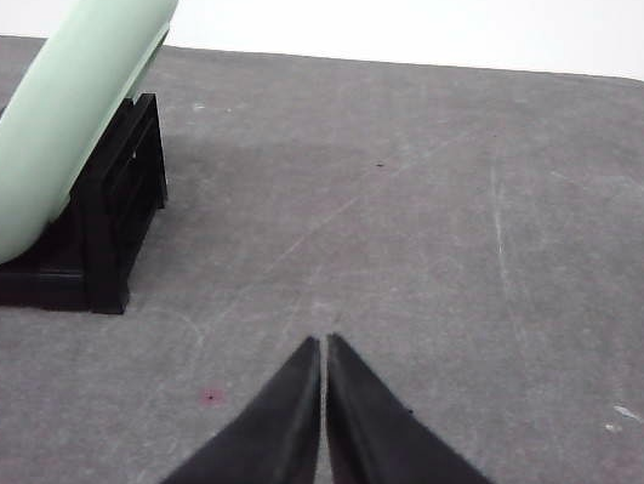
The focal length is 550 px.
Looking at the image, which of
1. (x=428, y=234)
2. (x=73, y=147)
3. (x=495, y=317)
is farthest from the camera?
(x=428, y=234)

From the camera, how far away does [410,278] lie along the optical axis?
334mm

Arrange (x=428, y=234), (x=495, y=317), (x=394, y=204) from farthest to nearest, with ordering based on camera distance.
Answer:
(x=394, y=204)
(x=428, y=234)
(x=495, y=317)

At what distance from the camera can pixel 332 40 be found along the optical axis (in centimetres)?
67.0

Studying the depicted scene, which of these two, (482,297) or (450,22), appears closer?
(482,297)

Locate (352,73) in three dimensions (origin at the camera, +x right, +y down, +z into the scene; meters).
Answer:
(0.036, -0.200, 0.643)

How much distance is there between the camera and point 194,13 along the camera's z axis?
65.9 centimetres

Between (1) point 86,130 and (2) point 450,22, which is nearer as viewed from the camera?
(1) point 86,130

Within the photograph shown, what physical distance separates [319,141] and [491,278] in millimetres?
212

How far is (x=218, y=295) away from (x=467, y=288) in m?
0.147

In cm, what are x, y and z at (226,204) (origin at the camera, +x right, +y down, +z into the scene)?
(-6.8, -2.7, 38.9)

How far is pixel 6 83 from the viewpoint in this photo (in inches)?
21.43

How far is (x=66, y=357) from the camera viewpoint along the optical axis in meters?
0.267

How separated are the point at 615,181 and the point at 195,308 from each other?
0.362 metres

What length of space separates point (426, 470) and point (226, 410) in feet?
0.623

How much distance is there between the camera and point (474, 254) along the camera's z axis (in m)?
0.359

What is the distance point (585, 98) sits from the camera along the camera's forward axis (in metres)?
0.624

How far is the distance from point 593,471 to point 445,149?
0.308 metres

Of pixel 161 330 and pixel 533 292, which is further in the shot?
pixel 533 292

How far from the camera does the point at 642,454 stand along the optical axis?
245 mm

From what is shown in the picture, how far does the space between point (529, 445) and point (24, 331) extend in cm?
24.6

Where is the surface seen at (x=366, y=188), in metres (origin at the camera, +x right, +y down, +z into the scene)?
(0.035, -0.041, 0.421)

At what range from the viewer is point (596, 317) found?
0.316 metres
